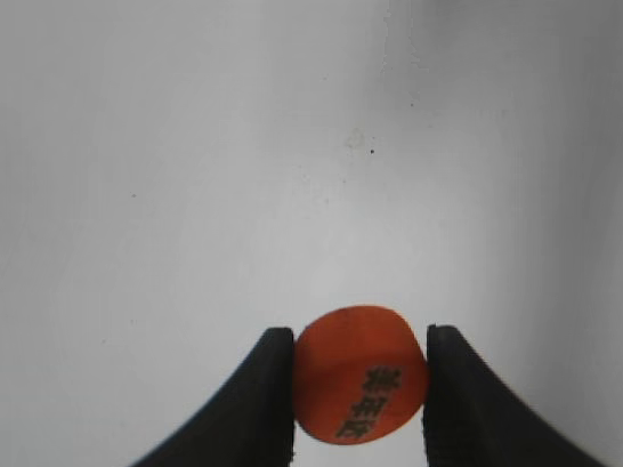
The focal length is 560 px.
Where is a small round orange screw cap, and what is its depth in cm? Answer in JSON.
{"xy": [361, 371], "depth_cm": 10.8}
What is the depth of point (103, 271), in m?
0.259
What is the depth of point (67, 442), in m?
0.288
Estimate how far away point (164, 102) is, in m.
0.234
